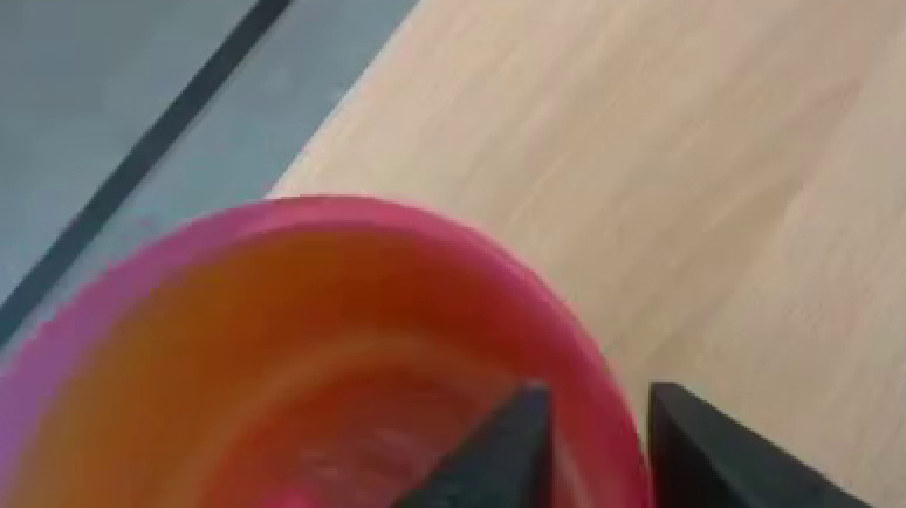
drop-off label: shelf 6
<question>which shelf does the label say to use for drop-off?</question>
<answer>shelf 6</answer>
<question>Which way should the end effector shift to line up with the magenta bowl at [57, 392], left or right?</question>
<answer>left</answer>
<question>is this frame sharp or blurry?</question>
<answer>It's blurry, with soft edges and little fine detail.</answer>
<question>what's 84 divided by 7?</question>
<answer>84 divided by 7 is 12.</answer>
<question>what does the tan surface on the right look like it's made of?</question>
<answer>It looks like light wood or a wood-grain laminate.</answer>
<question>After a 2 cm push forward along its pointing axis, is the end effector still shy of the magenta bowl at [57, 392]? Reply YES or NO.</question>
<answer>NO</answer>
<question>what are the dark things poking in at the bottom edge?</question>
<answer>They look like the tips of the gripper's fingers.</answer>
